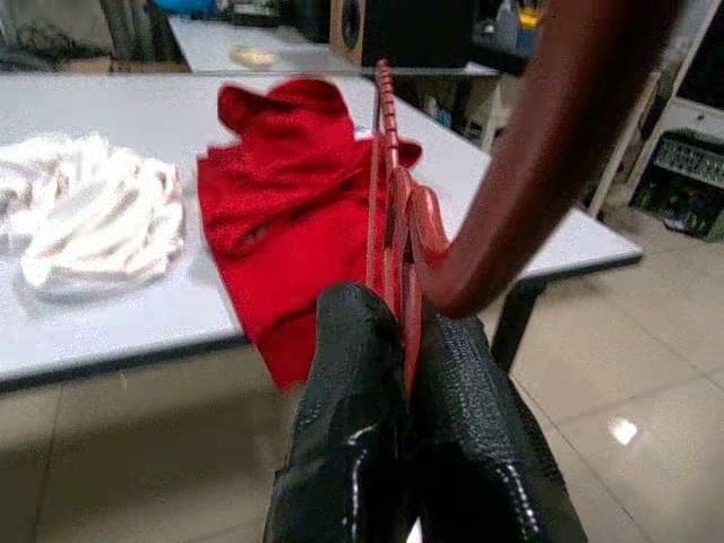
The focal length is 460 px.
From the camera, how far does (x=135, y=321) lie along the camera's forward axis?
29.0 centimetres

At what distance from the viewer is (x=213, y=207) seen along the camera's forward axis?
1.326 ft

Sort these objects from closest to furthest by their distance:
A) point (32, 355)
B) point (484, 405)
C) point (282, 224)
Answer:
point (484, 405)
point (32, 355)
point (282, 224)

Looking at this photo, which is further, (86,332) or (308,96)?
(308,96)

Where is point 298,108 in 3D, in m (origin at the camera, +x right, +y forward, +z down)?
(-0.060, 0.450, -0.156)

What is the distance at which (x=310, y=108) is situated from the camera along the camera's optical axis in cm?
44.9

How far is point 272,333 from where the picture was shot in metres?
0.286

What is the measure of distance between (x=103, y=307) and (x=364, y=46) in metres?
0.830

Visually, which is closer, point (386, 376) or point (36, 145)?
point (386, 376)

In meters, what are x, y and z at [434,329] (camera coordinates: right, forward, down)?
(0.011, 0.069, 0.009)

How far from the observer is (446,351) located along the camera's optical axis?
2.58 inches

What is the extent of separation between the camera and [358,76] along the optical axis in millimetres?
937

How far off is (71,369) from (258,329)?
104 mm

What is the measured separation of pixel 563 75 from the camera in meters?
0.036

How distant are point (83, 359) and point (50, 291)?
64 millimetres

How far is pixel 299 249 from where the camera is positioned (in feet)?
1.138

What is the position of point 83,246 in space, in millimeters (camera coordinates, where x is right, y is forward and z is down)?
(-191, 318, -15)

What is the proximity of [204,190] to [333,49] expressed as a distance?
816 millimetres

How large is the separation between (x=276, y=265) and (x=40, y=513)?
2.809 ft

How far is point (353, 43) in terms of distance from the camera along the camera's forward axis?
1001 mm

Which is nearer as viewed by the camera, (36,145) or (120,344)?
(120,344)

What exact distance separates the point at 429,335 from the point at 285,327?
229 mm

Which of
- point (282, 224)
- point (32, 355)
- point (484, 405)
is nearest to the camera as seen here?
point (484, 405)
